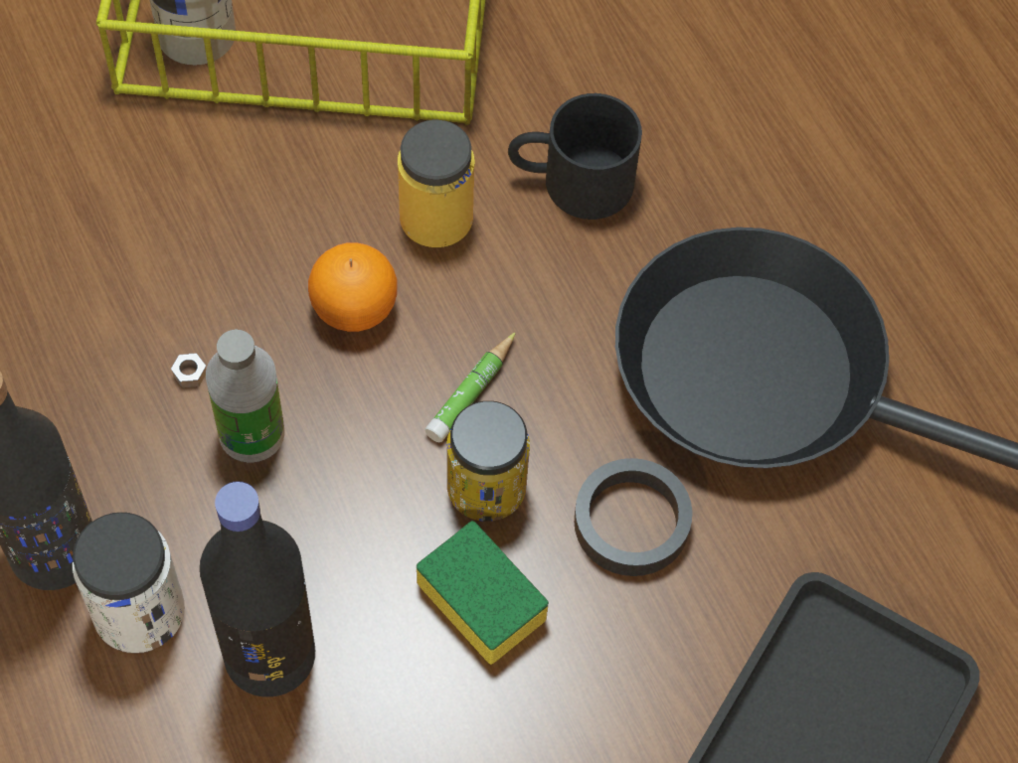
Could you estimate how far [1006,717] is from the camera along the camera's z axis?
165.7 cm

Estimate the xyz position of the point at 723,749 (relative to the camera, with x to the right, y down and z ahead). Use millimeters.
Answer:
(173, 298, 1634)

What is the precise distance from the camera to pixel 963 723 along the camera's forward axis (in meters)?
1.653

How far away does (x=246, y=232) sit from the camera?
1854 mm

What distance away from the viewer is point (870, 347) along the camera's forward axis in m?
1.783

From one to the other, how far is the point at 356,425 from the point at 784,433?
37.5cm

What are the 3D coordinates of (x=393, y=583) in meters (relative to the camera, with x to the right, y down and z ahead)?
(-0.097, 0.170, 1.697)

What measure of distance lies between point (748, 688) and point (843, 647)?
0.294ft

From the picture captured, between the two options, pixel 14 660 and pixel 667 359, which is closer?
pixel 14 660

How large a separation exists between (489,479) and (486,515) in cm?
6.8

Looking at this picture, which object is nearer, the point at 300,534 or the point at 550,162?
the point at 300,534

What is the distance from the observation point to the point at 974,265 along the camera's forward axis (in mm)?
1860

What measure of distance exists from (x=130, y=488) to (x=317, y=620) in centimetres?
20.3

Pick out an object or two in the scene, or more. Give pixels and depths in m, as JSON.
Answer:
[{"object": "nut", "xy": [186, 363], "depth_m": 1.781}, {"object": "sponge", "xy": [481, 592], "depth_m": 1.653}]

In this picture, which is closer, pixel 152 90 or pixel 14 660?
pixel 14 660

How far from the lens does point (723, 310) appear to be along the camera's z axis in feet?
5.988

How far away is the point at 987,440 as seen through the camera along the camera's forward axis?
170.5 centimetres

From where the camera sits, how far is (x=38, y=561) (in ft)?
5.349
